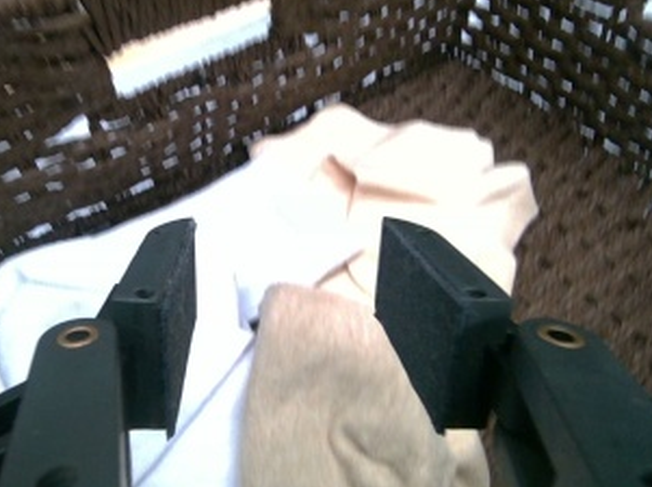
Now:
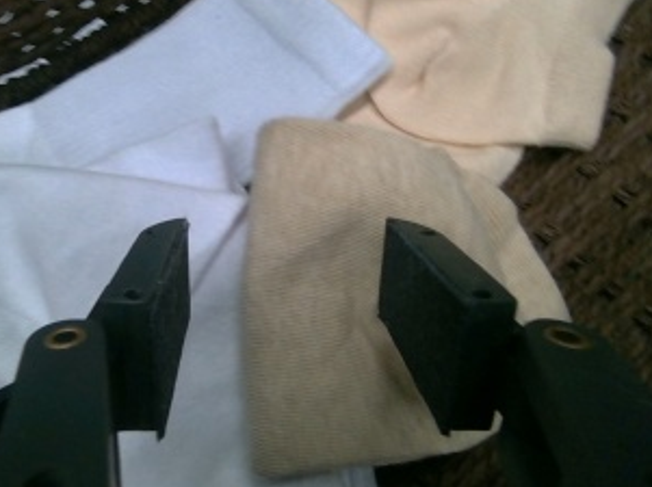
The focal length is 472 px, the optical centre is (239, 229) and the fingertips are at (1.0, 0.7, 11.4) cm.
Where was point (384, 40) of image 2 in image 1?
[359, 227]
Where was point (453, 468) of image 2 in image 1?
out of view
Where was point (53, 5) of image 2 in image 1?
[123, 171]
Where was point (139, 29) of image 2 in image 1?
[180, 191]
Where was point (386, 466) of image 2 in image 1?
out of view
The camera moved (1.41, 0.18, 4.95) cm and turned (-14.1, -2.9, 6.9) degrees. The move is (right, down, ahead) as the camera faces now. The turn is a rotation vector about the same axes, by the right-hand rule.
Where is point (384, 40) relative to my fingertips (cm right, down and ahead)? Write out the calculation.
Match in image 1: (359, 227)
Lens distortion: small
Corrected for the turn = (359, 227) rotated by (14.1, 2.9, -6.9) degrees = (381, 91)
Disparity in y = 91 − 40 = 51 px
Pixels from centre = 91 − 229 = -138 px
Depth = (focal length × move down − pixels from centre × move ahead) / disparity = (472 × 0.18 − (-138) × 4.95) / 51 = (84.96 − (-683.1)) / 51 = 768.06 / 51 = 15.1 cm
Right of the camera = (x − centre x) × depth / focal length = (384 − 239) × 15.1 / 472 = 4.6 cm
Down from the camera = (y − centre y) × depth / focal length = (40 − 229) × 15.1 / 472 = -6.0 cm
Offset = (right, down, depth) − fingertips = (4.6, -6.0, 15.1) − (1.0, 0.7, 11.4) = (3.6, -6.7, 3.7) cm
If I closed now, would that point be between the fingertips? no
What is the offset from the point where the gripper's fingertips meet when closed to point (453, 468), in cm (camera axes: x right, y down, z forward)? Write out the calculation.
Match in image 1: out of view, so can't triangulate
Depth ≈ 11.6 cm
Right of the camera = (x − centre x) × depth / focal length = (453 − 239) × 11.6 / 472 = 5.3 cm
Down from the camera = (y − centre y) × depth / focal length = (468 − 229) × 11.6 / 472 = 5.9 cm
Offset = (right, down, depth) − fingertips = (5.3, 5.9, 11.6) − (1.0, 0.7, 11.4) = (4.3, 5.2, 0.2) cm
If I closed now, would that point be between the fingertips? no
